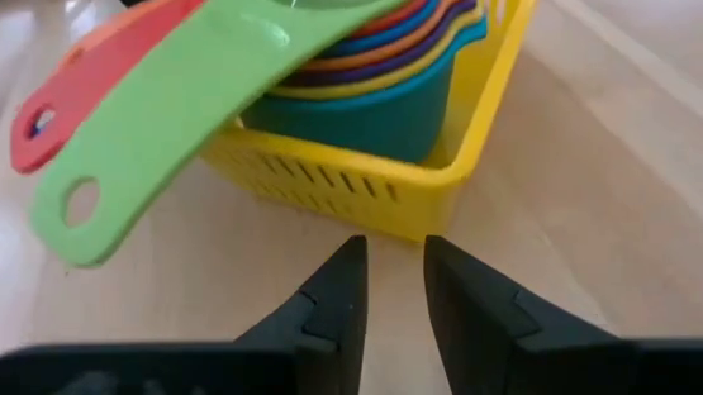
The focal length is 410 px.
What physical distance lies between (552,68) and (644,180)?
6.9 centimetres

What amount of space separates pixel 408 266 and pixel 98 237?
0.091 metres

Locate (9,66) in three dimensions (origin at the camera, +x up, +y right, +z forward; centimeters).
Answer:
(8.9, -23.2, 28.2)

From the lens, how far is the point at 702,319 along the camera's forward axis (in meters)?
0.112

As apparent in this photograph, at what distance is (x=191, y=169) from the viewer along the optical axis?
0.616 ft

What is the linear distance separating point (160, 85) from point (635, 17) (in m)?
0.217

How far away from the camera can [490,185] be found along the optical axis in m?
0.153

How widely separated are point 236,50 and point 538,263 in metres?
0.110

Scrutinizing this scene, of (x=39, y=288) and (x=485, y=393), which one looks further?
(x=39, y=288)

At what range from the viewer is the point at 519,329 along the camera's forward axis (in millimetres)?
61

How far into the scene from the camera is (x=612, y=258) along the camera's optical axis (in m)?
0.127

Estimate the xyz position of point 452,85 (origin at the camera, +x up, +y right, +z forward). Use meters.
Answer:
(0.051, 0.046, 0.184)

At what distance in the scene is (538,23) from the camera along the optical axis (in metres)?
0.205

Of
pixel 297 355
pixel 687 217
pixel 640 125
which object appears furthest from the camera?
pixel 640 125

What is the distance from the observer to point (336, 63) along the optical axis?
10.7 cm

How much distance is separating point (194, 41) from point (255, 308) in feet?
0.281

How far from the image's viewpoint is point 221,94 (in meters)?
0.092

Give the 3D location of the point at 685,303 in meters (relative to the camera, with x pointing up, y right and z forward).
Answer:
(-0.031, 0.096, 0.115)

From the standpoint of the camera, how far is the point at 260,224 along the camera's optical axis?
162 millimetres

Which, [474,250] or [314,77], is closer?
[314,77]

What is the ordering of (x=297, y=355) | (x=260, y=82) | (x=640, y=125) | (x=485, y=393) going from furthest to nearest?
1. (x=640, y=125)
2. (x=260, y=82)
3. (x=485, y=393)
4. (x=297, y=355)

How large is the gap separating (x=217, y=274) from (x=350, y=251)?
0.078 metres

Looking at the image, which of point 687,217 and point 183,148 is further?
point 687,217
